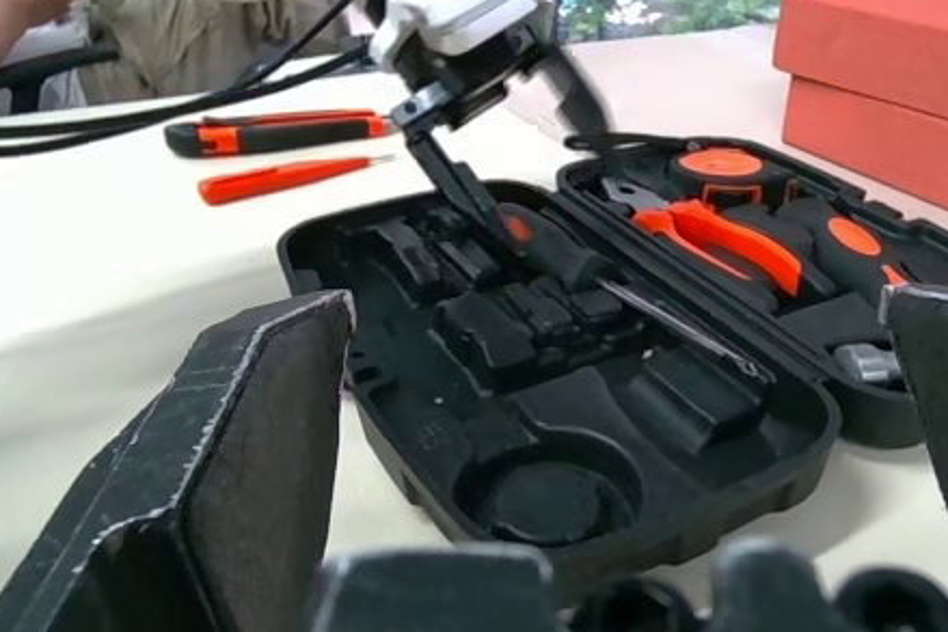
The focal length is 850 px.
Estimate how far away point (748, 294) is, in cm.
36.1
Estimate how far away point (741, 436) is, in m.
0.307
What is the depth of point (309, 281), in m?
0.363
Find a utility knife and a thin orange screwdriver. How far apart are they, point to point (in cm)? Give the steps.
Utility knife: at (279, 130), depth ≈ 54.6 cm
Thin orange screwdriver: at (292, 173), depth ≈ 51.2 cm
Difference in the image plane ≈ 3.8 cm
Depth difference = 54.6 − 51.2 = 3.4 cm
Distance = √(difference in the image plane² + depth difference²) = √(3.8² + 3.4²) = 5.1 cm
